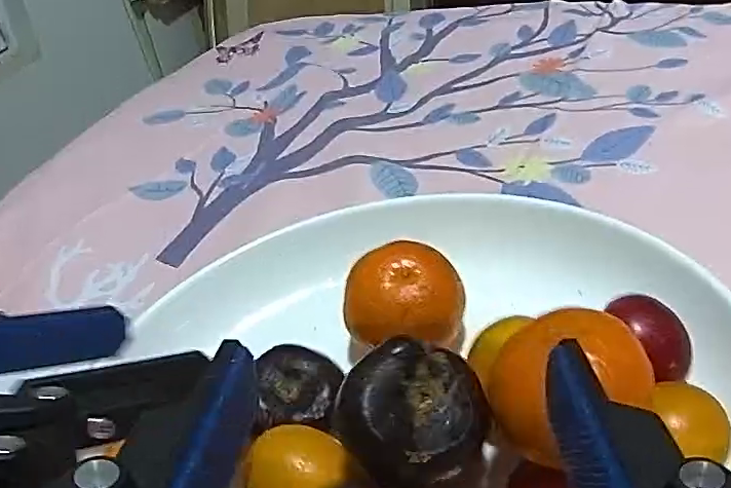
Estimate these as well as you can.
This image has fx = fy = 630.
Measured across, the dark purple fruit near [416, 413] comes to 0.039 m.
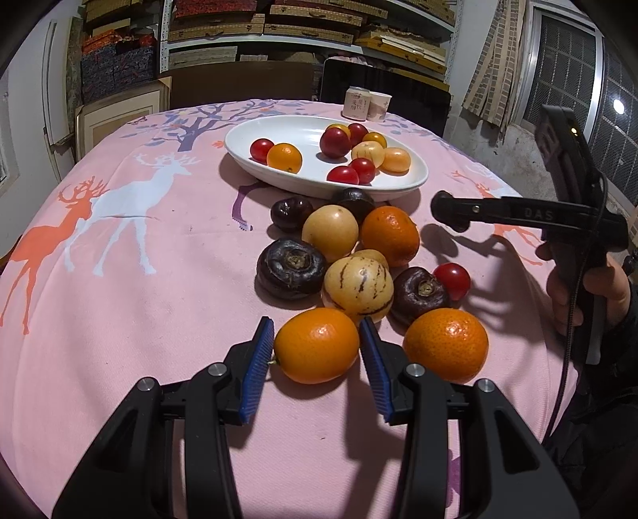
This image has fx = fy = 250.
Measured across, the orange near [316, 345] comes to 0.039 m.
